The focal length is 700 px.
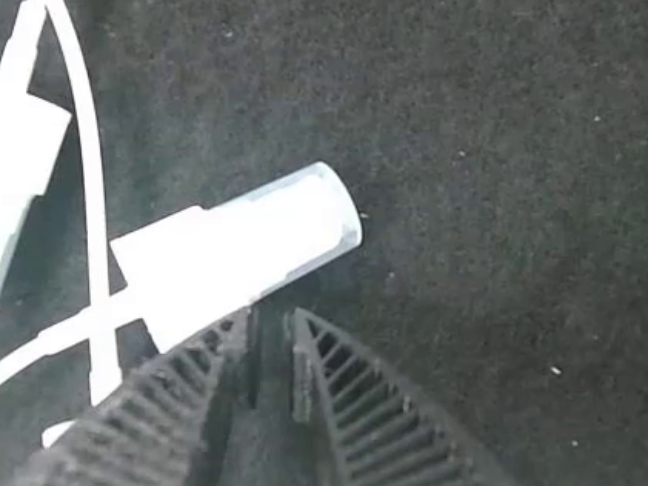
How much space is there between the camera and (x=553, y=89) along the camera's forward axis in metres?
0.14

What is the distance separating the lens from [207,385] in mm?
108

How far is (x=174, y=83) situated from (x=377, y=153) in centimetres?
4.4

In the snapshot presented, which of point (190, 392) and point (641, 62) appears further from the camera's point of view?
point (641, 62)

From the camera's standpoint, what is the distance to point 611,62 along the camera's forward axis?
143 millimetres

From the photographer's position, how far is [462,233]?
0.465 ft

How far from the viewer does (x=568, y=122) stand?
0.469 ft

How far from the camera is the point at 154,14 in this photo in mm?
141

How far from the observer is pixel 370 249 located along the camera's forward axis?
141 millimetres

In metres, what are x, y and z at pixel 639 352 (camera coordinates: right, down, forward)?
(0.063, 0.022, 0.142)

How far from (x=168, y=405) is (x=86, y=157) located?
0.06 meters

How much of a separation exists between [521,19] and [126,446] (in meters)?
0.11

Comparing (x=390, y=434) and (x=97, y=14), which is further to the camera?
(x=97, y=14)

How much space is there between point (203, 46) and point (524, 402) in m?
0.10

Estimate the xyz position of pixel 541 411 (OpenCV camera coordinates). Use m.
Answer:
(0.043, 0.034, 0.141)

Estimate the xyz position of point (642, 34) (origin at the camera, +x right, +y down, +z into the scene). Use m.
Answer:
(0.065, -0.043, 0.143)

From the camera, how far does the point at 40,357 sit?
0.452 feet

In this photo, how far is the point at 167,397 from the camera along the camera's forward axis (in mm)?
104

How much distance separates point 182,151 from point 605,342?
3.68 inches

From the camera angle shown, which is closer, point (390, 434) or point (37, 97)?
point (390, 434)

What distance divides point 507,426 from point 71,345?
0.09 metres
